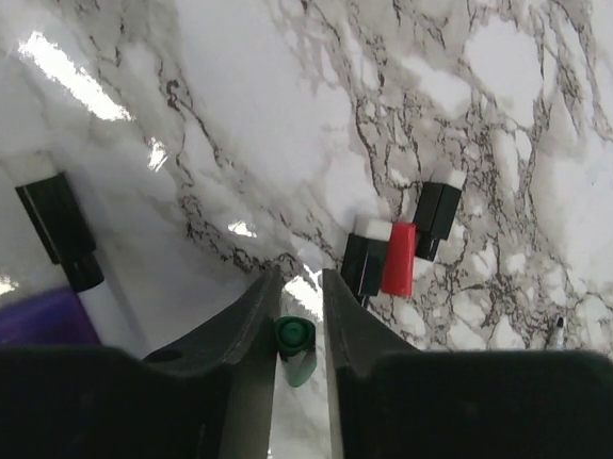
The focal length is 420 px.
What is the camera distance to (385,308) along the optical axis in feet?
0.602

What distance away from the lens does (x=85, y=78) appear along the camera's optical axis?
0.402 feet

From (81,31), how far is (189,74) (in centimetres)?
3.1

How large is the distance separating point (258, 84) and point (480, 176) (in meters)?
0.115

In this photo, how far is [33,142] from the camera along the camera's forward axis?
120 millimetres

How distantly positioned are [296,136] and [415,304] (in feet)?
0.310

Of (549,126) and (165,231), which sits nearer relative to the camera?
(165,231)

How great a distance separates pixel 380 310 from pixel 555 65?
0.155 metres

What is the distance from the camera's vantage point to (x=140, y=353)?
13.9cm

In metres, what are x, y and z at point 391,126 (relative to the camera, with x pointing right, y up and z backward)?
(0.035, 0.043, -0.170)

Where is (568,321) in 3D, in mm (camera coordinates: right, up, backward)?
(159, -56, -246)

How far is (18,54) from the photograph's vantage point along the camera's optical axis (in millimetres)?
115

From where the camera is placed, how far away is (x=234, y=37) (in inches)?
5.44

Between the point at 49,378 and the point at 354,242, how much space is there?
0.452 feet

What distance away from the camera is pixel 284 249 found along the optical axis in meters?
0.158

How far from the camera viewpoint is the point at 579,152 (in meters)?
0.226

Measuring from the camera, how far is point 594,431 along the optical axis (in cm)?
2.9

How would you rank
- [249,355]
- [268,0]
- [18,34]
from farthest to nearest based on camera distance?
[268,0] → [18,34] → [249,355]

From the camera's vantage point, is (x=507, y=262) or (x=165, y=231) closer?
(x=165, y=231)

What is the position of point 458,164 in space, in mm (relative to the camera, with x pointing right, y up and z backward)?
(70, 30, -189)

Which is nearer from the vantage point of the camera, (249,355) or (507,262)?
(249,355)

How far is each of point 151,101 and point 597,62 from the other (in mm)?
233

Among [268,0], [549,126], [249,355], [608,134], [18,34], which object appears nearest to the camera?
[249,355]
